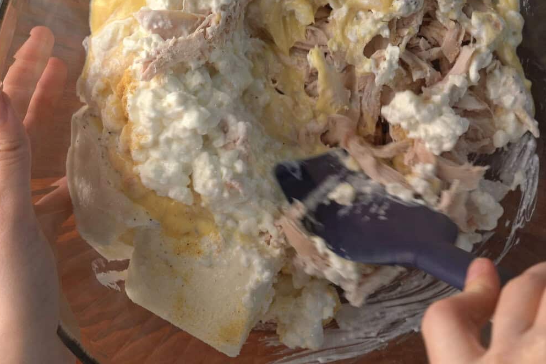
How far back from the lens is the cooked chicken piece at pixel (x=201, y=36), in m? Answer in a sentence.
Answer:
The depth of the cooked chicken piece at pixel (x=201, y=36) is 0.324m.
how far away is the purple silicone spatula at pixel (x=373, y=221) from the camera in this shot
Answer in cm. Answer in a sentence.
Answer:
Measured from the camera, the purple silicone spatula at pixel (x=373, y=221) is 35.1cm away.
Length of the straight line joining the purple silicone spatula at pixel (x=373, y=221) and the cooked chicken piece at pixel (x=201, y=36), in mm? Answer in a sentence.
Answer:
distance from the purple silicone spatula at pixel (x=373, y=221) to the cooked chicken piece at pixel (x=201, y=36) is roughly 123mm
